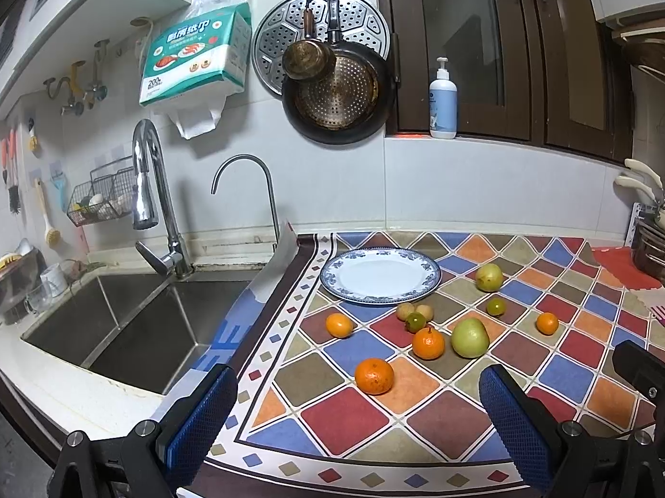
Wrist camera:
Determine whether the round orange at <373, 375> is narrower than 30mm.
no
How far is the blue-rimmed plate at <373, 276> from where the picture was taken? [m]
roughly 0.544m
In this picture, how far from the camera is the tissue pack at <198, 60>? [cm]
roughly 38.2cm
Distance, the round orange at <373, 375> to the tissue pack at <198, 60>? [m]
roughly 0.624m
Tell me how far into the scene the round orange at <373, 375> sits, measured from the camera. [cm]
roughly 29.5cm
